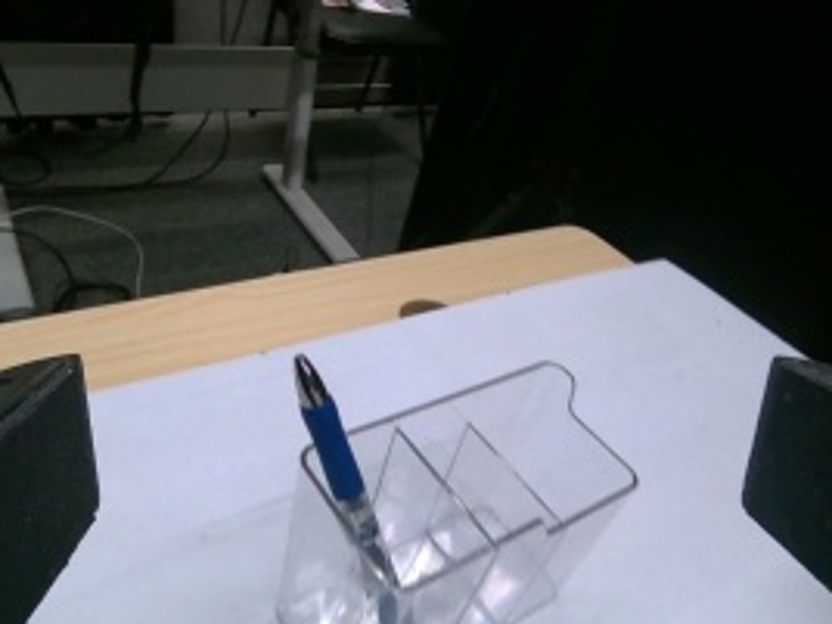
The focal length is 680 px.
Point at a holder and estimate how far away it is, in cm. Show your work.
Location: (498, 479)
Edge pixels: (279, 616), (587, 429)
Span in pixels = √((587 − 279)² + (616 − 429)²) = 360 px
Physical span ≈ 15.0 cm
Distance = focal length × physical span ÷ span in pixels = 680 × 15.0 ÷ 360 = 28.3 cm
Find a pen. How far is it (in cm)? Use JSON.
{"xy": [318, 408], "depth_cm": 21.5}
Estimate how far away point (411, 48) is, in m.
1.738
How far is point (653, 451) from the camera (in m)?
0.410
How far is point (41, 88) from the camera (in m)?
1.374
